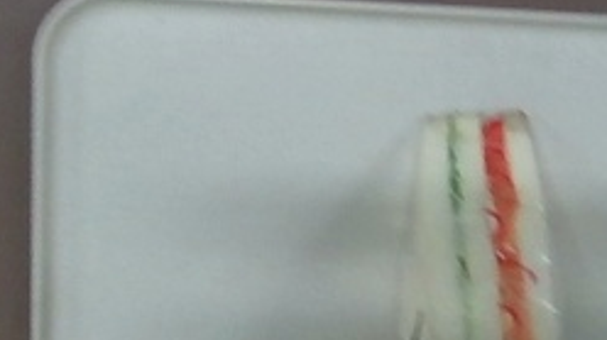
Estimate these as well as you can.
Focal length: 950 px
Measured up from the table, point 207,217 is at 0.000 m.
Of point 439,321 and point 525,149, point 525,149 is lower.
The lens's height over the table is 0.435 m.
